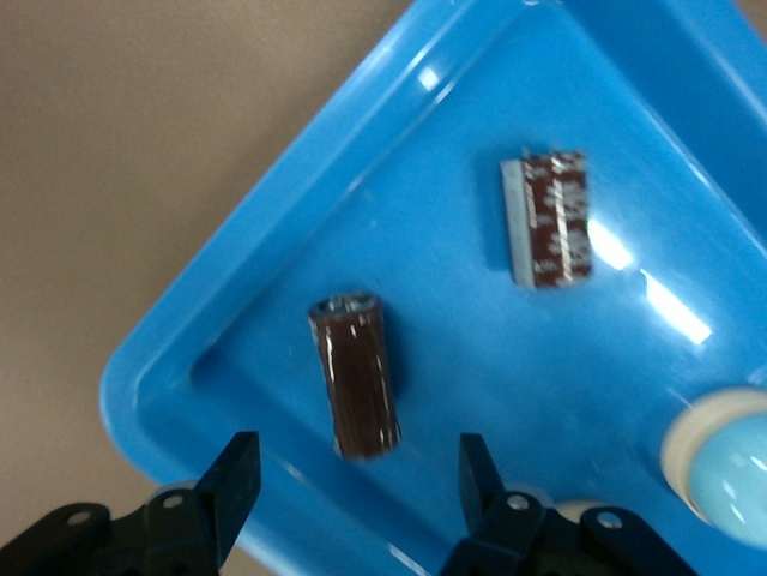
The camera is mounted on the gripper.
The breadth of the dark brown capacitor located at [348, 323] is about 0.9 inches.
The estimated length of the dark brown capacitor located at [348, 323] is 2.5 inches.
